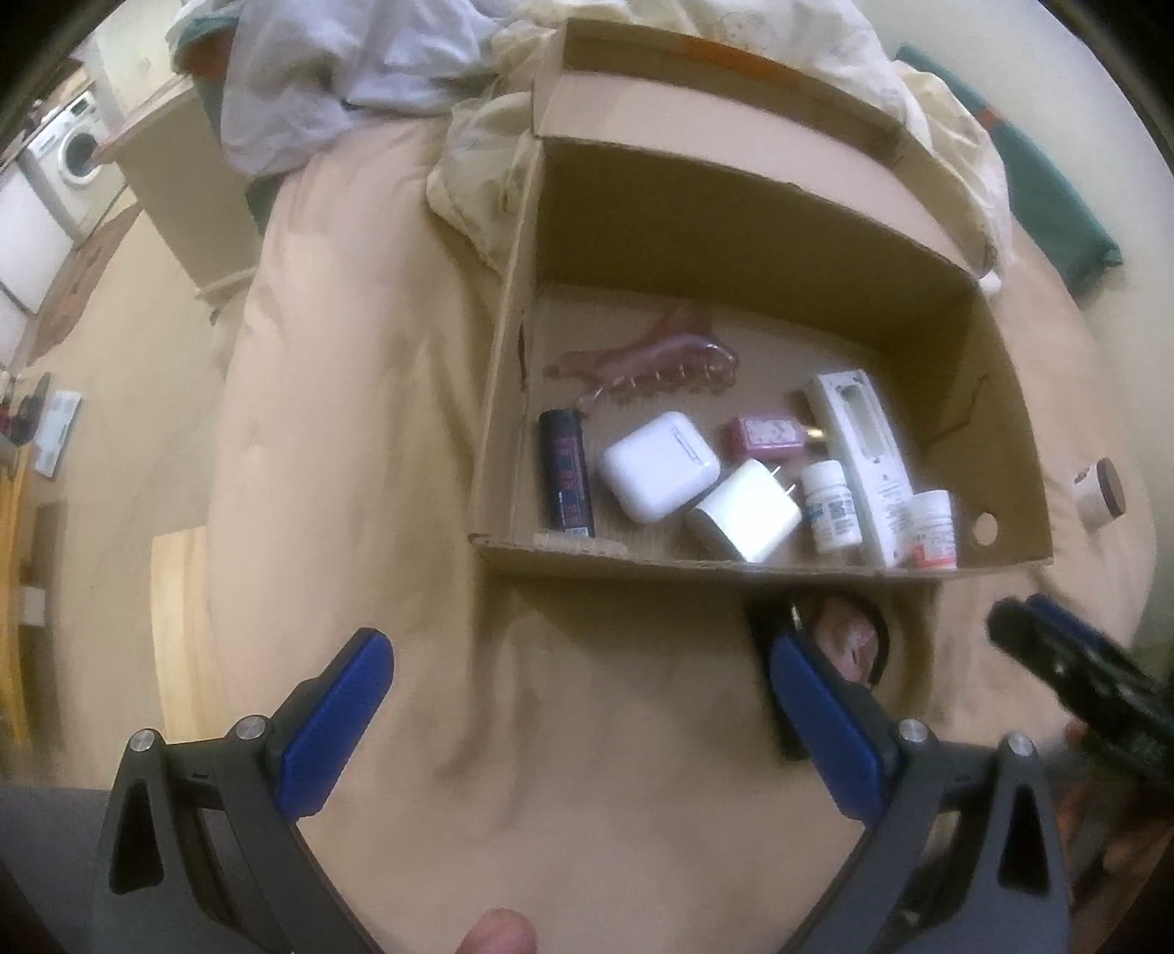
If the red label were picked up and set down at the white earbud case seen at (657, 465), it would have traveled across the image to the left.
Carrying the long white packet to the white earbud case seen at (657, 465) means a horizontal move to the left in the frame.
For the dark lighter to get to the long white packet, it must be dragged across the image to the right.
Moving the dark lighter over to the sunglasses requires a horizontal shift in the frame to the right.
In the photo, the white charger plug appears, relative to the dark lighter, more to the right.
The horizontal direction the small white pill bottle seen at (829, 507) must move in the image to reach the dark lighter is left.
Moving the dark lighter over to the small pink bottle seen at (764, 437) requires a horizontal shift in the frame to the right.
